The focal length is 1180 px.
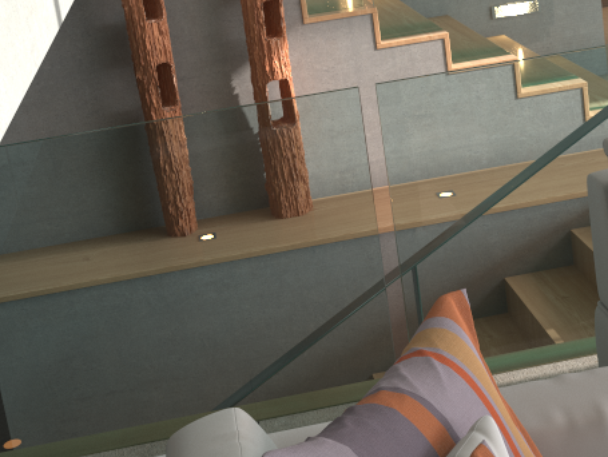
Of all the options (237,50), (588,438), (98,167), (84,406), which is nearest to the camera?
(588,438)

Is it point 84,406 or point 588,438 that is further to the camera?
point 84,406

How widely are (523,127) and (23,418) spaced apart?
1710 millimetres

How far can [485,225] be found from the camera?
11.7 feet

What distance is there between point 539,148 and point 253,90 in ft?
6.76

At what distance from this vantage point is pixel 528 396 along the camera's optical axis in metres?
2.40

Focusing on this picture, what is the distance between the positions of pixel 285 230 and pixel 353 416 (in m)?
1.61

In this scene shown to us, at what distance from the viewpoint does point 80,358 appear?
11.7 ft

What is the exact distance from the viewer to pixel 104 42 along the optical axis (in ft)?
17.3

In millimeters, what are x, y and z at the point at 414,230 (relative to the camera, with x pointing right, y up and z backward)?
(333, -5, -3556)

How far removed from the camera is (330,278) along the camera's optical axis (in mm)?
3572

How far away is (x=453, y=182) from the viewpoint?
352cm

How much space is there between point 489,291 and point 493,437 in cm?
174

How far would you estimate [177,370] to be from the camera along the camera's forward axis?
361 centimetres

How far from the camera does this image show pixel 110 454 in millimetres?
3637

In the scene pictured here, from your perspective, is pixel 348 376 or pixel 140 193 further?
pixel 348 376

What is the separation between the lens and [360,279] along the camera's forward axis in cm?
359

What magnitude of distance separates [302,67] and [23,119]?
1.29m

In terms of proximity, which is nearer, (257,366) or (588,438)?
(588,438)

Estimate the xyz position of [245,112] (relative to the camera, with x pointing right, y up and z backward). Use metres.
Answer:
(-0.17, 0.33, -3.38)

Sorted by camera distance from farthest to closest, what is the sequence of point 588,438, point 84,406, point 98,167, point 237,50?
1. point 237,50
2. point 84,406
3. point 98,167
4. point 588,438

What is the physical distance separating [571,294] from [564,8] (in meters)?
2.31

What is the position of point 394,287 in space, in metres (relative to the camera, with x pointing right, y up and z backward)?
(0.40, -0.26, -5.23)
